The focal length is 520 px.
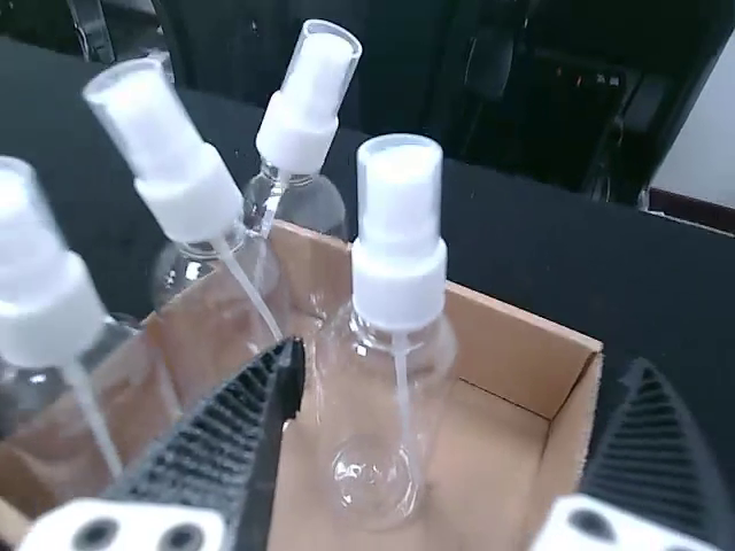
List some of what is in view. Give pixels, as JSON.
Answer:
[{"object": "capped bottle", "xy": [391, 379]}]

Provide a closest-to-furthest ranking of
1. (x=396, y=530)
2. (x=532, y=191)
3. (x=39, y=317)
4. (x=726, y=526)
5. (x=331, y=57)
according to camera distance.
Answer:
(x=726, y=526) → (x=39, y=317) → (x=331, y=57) → (x=396, y=530) → (x=532, y=191)

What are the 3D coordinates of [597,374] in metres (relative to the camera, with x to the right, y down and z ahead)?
(0.085, 0.038, 0.187)

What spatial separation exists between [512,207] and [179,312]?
0.817ft

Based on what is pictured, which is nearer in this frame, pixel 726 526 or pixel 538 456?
pixel 726 526

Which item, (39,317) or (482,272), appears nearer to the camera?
(39,317)

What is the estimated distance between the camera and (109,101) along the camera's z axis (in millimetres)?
117

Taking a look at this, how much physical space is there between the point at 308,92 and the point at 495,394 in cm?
15.2

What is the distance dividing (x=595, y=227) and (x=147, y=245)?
0.884ft

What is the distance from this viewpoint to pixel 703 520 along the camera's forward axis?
0.247ft

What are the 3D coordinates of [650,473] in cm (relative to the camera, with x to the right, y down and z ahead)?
(4.6, 3.3, 8.4)

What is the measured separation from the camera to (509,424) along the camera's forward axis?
0.23 metres

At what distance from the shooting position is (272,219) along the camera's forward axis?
17.9cm

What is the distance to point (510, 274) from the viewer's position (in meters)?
0.29

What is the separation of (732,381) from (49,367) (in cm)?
27.8

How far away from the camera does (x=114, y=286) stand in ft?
0.88

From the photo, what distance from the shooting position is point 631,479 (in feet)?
0.27

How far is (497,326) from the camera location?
20.9 centimetres
